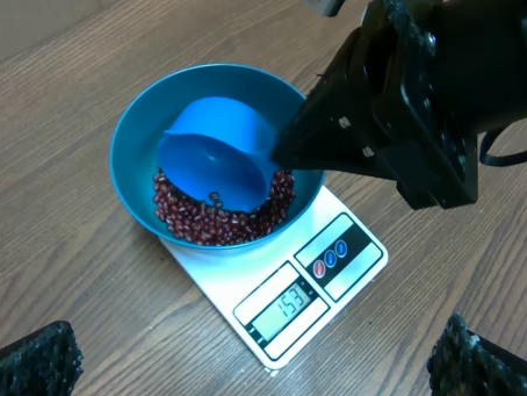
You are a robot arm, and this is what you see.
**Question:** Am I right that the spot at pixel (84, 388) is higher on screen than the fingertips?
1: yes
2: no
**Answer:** 2

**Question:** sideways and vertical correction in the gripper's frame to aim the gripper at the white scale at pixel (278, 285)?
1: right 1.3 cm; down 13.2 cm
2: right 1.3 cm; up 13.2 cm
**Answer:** 1

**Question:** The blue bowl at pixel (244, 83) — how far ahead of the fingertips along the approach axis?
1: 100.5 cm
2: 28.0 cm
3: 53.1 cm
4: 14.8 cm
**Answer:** 2

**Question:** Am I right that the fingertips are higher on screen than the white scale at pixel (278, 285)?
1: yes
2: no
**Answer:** 2

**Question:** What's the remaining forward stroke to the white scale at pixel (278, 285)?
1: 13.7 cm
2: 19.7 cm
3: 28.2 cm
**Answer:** 2

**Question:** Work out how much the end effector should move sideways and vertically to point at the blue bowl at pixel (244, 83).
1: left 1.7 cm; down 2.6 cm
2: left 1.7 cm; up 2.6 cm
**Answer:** 2

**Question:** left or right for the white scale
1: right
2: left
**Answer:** 1

